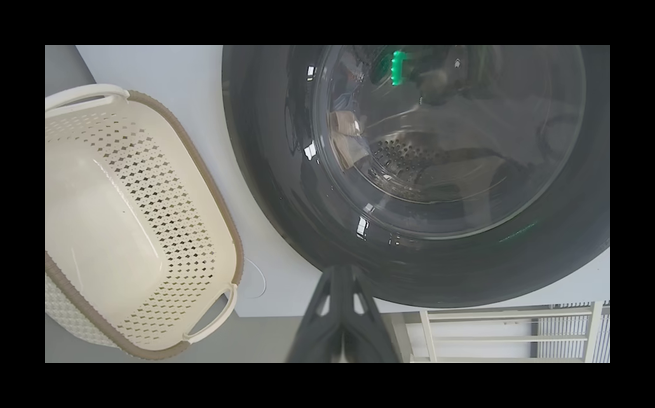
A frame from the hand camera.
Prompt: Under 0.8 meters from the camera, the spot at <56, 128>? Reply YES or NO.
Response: YES

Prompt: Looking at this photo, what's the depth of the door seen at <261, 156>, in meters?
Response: 0.384 meters

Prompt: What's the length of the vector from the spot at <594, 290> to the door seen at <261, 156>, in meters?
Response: 0.467 meters

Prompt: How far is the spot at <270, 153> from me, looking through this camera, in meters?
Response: 0.380 meters

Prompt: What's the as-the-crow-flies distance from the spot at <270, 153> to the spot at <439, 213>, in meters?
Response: 0.231 meters

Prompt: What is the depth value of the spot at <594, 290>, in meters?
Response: 0.374 meters

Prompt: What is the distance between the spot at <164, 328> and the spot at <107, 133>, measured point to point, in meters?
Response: 0.266 meters

